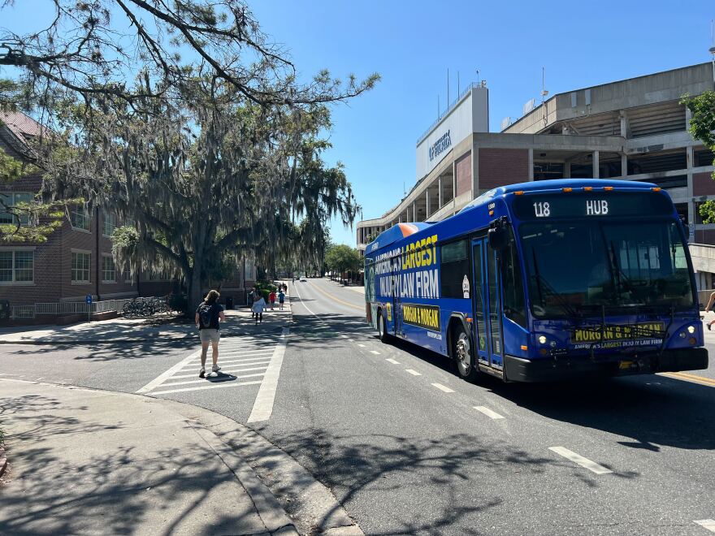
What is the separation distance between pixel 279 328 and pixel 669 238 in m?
18.7

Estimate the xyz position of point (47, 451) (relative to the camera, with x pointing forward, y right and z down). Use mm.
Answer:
(5676, -3381, 2007)

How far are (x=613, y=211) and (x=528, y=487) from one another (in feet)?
14.1

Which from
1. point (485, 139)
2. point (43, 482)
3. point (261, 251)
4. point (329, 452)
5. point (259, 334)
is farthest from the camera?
point (485, 139)

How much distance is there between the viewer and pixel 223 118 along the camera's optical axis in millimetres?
8281

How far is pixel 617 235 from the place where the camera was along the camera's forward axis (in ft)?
23.1

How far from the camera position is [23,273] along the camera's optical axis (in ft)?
90.4

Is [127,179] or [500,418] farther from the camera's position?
[127,179]

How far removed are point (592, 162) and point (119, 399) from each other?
4976 centimetres

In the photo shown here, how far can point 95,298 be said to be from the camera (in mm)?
31984

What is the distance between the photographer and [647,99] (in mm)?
47438

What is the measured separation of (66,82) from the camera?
7395 mm

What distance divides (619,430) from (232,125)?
7060 millimetres

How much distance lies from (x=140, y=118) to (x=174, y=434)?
530cm

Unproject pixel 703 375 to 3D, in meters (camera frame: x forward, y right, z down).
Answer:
(9.41, 6.25, 1.95)

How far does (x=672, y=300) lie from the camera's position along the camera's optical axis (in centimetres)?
696

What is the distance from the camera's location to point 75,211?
1167 inches

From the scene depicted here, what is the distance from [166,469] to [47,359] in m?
12.2

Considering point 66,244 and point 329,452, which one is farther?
point 66,244

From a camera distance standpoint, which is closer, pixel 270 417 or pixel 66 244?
pixel 270 417

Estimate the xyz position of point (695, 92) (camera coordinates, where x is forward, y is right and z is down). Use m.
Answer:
(46.34, 30.14, -15.59)

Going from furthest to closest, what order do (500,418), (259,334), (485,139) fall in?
1. (485,139)
2. (259,334)
3. (500,418)

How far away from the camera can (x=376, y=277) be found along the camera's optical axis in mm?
16719
